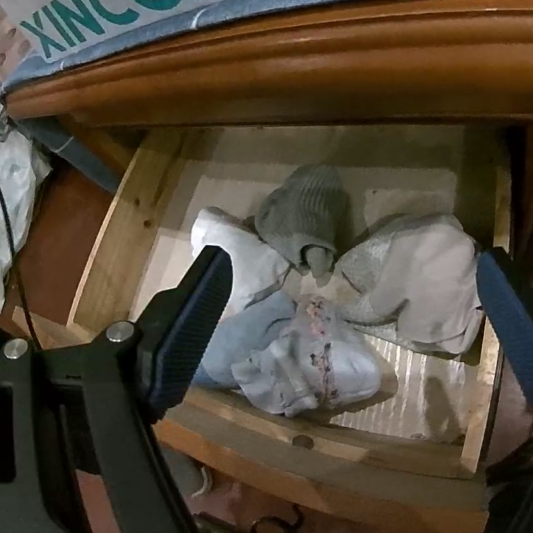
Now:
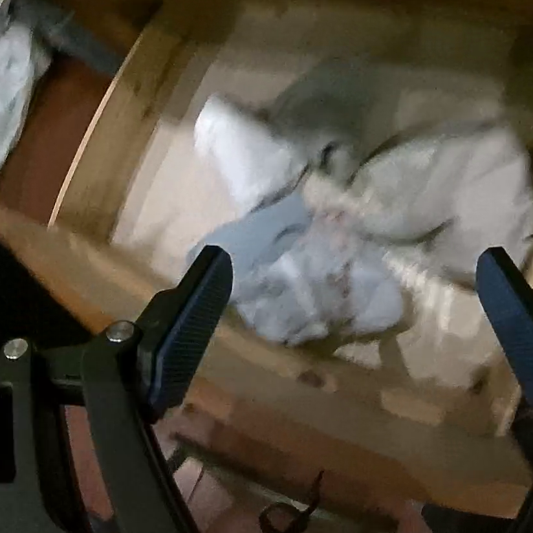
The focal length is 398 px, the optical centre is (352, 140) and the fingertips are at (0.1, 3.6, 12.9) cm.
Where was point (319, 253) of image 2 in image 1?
[303, 338]
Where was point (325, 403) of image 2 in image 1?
[319, 461]
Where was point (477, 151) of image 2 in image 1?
[422, 242]
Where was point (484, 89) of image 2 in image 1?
[439, 181]
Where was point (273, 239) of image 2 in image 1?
[264, 330]
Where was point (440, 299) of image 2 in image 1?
[417, 367]
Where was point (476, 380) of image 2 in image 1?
[456, 435]
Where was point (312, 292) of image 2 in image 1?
[299, 371]
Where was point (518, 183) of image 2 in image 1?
[462, 264]
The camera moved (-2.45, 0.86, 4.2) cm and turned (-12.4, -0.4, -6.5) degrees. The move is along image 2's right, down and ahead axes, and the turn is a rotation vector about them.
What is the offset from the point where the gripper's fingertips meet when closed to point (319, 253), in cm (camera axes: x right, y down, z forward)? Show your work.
In image 1: (303, 338)
Lens distortion: too large to triangulate
Depth by eye ≈ 21.9 cm
Right of the camera ≈ -1.9 cm
Down from the camera ≈ 6.4 cm
From the fingertips = (right, down, depth) − fingertips = (-1.9, 6.4, 21.9) − (0.1, 3.6, 12.9) = (-2.0, 2.8, 9.0) cm
If I closed now, would that point be between the fingertips? no
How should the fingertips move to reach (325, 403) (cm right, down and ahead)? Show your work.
In image 1: (319, 461)
Lens distortion: too large to triangulate
Depth by eye ≈ 15.2 cm
Right of the camera ≈ -1.3 cm
Down from the camera ≈ 12.0 cm
From the fingertips = (right, down, depth) − fingertips = (-1.3, 12.0, 15.2) − (0.1, 3.6, 12.9) = (-1.4, 8.4, 2.3) cm
If I closed now, would that point be between the fingertips? no
